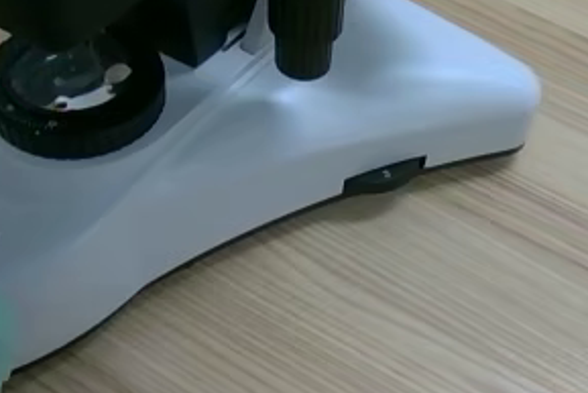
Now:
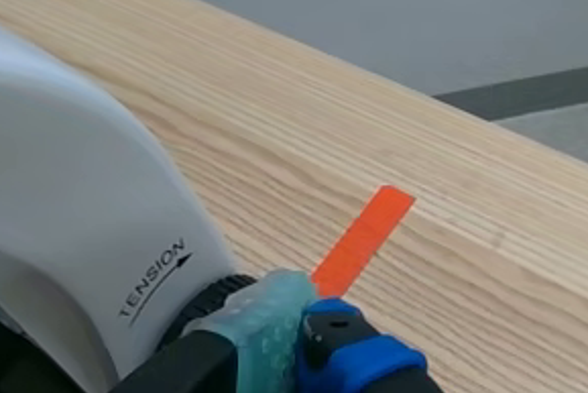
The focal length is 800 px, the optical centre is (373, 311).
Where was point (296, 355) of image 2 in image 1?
out of view
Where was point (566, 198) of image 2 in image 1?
out of view
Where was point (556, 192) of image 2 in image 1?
out of view
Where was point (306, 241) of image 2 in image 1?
out of view
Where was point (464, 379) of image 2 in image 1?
hidden
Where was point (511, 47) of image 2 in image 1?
hidden
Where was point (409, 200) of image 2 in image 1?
out of view
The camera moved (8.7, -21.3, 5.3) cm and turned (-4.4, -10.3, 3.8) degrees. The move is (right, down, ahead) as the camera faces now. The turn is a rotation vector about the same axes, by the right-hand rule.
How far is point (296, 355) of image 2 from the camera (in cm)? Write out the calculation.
In image 1: out of view, so can't triangulate
Depth ≈ 12.1 cm
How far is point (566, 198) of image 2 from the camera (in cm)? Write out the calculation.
In image 1: out of view, so can't triangulate
Depth ≈ 42.2 cm
